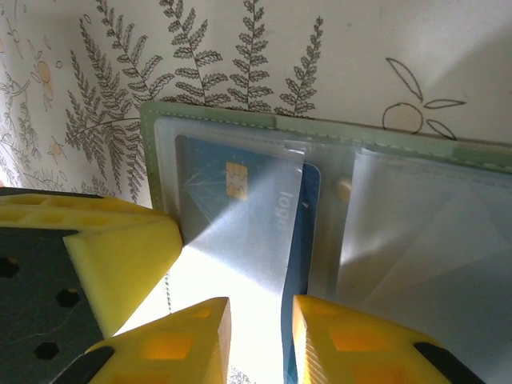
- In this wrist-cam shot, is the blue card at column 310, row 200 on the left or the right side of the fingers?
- Right
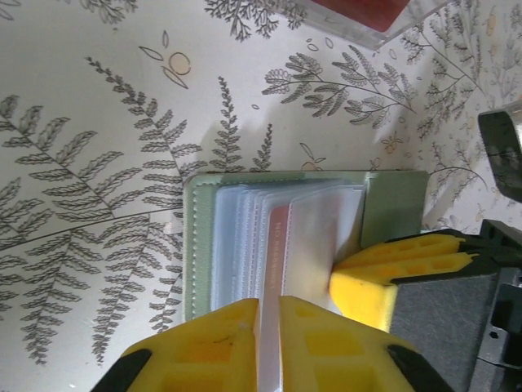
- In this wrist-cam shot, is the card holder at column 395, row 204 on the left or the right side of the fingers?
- Right
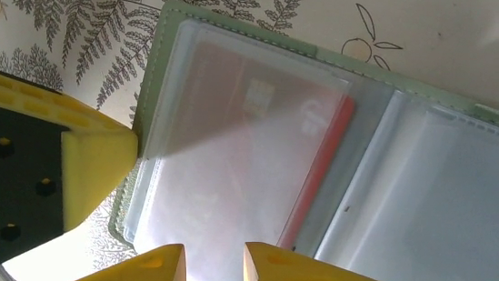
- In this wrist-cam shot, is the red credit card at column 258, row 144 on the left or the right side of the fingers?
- Right
